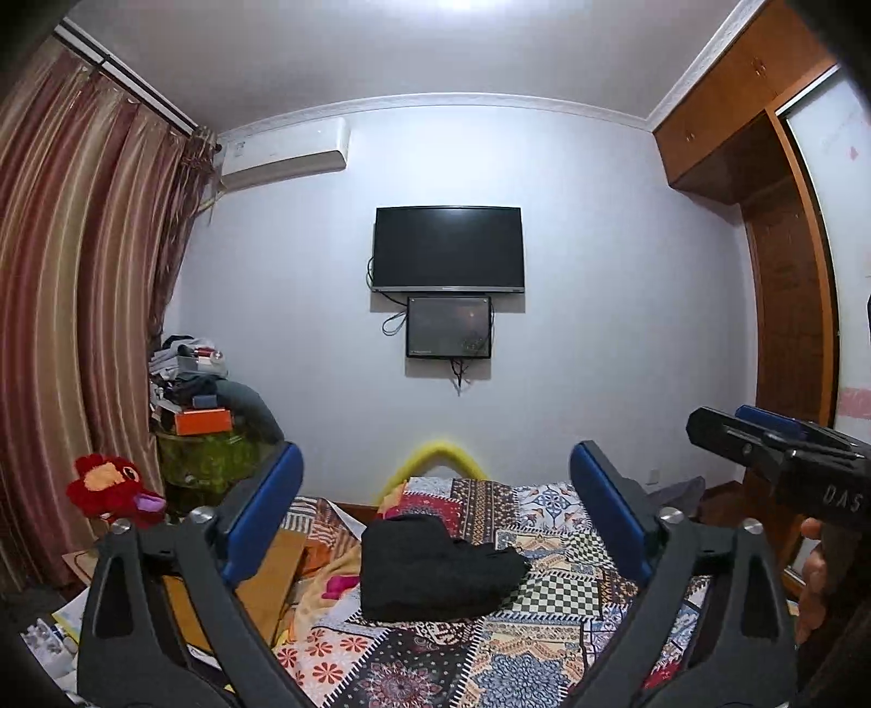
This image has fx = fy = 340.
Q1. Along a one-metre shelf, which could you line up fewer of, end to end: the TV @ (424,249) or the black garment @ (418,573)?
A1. The TV

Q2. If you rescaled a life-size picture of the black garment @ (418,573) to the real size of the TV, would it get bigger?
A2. Yes

